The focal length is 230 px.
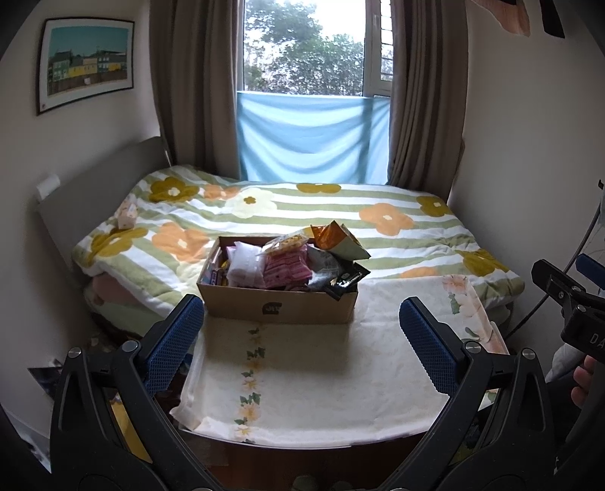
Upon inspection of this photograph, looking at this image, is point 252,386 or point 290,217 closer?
point 252,386

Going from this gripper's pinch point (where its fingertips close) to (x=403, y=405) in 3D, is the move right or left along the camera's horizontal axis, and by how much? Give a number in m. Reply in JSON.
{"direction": "right", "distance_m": 0.182}

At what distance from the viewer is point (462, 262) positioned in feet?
2.682

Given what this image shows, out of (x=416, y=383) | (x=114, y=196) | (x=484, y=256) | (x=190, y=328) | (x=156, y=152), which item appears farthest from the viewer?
(x=156, y=152)

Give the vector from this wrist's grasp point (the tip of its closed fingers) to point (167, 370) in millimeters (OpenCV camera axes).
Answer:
(-54, 21, -61)

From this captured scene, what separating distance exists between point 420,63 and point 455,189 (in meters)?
0.921

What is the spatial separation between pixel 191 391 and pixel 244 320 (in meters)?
0.204

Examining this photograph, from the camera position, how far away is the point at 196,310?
10.2 centimetres

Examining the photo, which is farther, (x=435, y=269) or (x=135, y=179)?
(x=135, y=179)

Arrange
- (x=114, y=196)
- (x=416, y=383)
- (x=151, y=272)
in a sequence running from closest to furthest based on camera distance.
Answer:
(x=416, y=383), (x=151, y=272), (x=114, y=196)

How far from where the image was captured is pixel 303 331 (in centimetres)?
46.1

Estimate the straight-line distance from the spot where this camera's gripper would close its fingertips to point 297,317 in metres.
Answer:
0.360

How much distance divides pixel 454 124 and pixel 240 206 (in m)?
1.511

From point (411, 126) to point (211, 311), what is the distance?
1526 millimetres

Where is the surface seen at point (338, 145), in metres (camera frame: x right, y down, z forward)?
(0.261, -0.629, 1.626)

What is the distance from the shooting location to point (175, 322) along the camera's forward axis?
0.273ft

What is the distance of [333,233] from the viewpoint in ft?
1.511

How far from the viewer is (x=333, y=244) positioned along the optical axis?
1.527 feet

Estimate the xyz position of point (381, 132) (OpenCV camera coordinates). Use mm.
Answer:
(580, -733, 1548)

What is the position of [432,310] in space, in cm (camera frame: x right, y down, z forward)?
(31.8, 19.6, 48.7)

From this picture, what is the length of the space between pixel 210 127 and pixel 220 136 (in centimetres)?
11.4

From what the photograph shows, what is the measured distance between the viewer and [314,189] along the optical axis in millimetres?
1408

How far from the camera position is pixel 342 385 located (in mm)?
356

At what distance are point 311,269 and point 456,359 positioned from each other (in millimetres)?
420

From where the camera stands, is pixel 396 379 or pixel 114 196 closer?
pixel 396 379

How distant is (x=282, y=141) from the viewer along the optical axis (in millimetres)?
1621

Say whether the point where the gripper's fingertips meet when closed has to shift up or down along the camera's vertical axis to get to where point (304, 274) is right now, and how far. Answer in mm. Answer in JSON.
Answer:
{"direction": "down", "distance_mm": 49}
